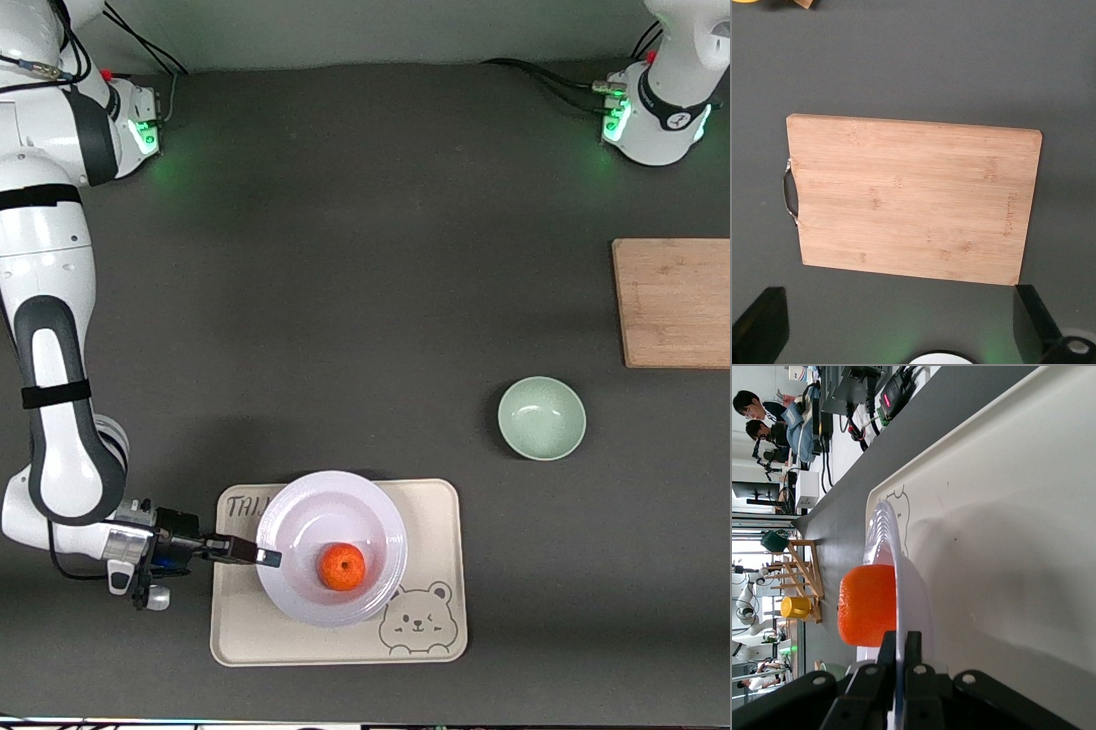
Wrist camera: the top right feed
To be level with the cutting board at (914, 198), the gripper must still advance 369mm.
